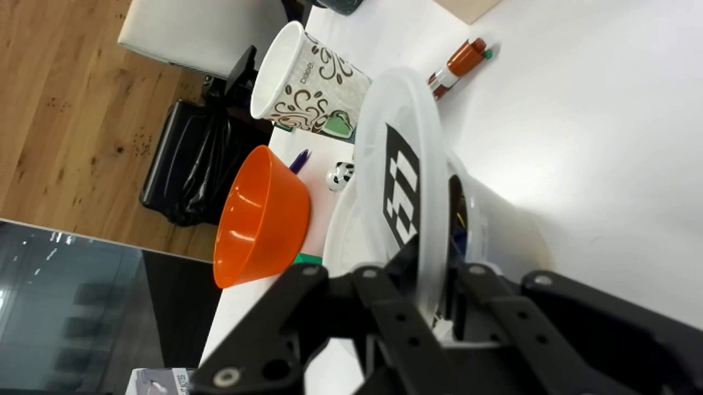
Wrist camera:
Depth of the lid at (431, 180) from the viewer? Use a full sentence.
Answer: The lid at (431, 180) has a depth from the camera of 13.8 cm.
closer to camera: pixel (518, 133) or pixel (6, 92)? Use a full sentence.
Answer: Of pixel (518, 133) and pixel (6, 92), the camera is closer to pixel (518, 133).
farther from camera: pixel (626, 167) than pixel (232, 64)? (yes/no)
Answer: no
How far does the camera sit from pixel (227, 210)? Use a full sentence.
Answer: The depth of pixel (227, 210) is 55.7 cm.
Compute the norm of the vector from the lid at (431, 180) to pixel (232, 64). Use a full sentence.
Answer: Measured point to point, the lid at (431, 180) and pixel (232, 64) are 149.7 cm apart.
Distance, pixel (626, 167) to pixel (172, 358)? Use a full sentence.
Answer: distance from pixel (626, 167) to pixel (172, 358) is roughly 403.1 cm
